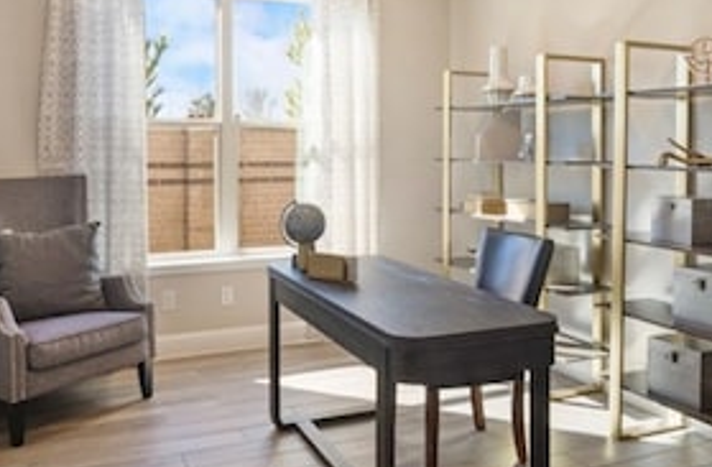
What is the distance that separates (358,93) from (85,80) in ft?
5.65

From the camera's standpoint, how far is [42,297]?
3344 mm

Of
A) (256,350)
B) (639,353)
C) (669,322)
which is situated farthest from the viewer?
(256,350)

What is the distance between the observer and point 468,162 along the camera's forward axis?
4.51m

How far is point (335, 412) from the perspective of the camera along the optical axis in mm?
3482

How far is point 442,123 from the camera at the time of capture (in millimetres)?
4636

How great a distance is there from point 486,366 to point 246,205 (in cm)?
257

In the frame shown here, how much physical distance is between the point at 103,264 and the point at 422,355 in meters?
2.34

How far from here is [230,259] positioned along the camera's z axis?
4382mm

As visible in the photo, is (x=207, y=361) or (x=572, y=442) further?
(x=207, y=361)

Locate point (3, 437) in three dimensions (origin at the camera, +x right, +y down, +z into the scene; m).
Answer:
(-1.56, 0.88, 3.07)

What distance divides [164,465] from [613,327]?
207 centimetres

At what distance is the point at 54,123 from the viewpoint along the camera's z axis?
371 centimetres

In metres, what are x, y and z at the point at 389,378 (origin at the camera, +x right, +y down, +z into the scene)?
(0.09, 0.43, 2.19)

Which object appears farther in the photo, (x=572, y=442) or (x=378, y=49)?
(x=378, y=49)

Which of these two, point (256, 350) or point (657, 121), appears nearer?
point (657, 121)

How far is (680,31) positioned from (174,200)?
2.97 metres

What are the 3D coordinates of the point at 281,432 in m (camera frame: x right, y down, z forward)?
(-0.35, 0.88, 3.26)

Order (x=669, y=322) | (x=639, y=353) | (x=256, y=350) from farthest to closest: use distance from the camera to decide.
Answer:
(x=256, y=350)
(x=639, y=353)
(x=669, y=322)

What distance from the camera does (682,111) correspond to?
3.29 metres

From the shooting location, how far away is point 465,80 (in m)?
4.75

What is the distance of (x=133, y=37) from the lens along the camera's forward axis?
149 inches

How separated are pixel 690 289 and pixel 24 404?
2.95 meters
